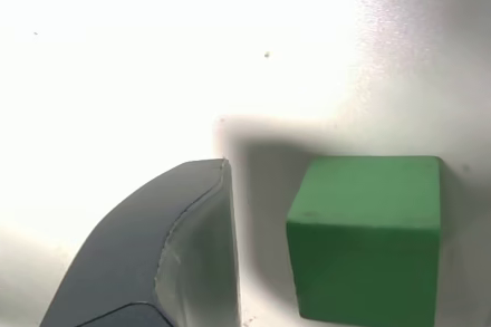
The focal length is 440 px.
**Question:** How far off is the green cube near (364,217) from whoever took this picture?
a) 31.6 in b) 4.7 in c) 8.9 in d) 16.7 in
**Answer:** b) 4.7 in

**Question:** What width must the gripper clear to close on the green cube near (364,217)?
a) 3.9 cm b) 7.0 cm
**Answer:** a) 3.9 cm

